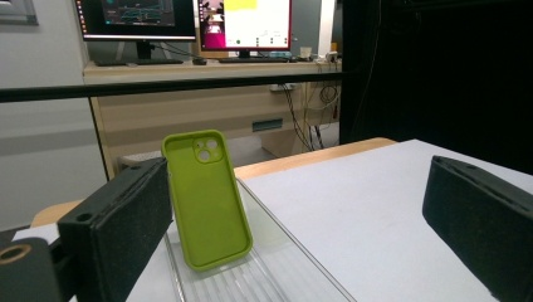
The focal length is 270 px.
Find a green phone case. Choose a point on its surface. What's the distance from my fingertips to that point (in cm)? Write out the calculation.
Where the fingertips would meet: pixel (290, 168), depth: about 11.4 cm
Green phone case: pixel (214, 229), depth: about 30.5 cm
Forward = object depth - fingertip depth = 30.5 - 11.4 = 19.1 cm
Right of the fingertips: about -6.9 cm
Down from the fingertips: about 8.1 cm
Distance = sqrt(forward^2 + right^2 + down^2) = sqrt(19.1^2 + (-6.9)^2 + 8.1^2) = 21.9 cm
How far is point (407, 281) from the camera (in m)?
0.283
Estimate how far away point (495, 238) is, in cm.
6.7
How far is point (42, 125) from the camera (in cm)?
113.3
